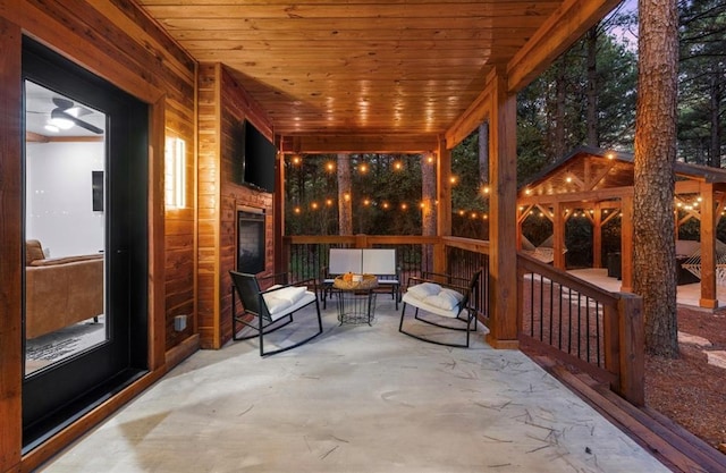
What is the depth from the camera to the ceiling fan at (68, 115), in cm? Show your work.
Edge pixels: (50, 113), (104, 131)
Physical size parallel to the image plane ≈ 41.4 cm
Apparent size = sqrt((104 - 50)^2 + (131 - 113)^2) = 57 px
Focal length ≈ 320 px
Distance from the camera = focal length * physical size / apparent size = 320 * 41.4 / 57 = 232.4 cm
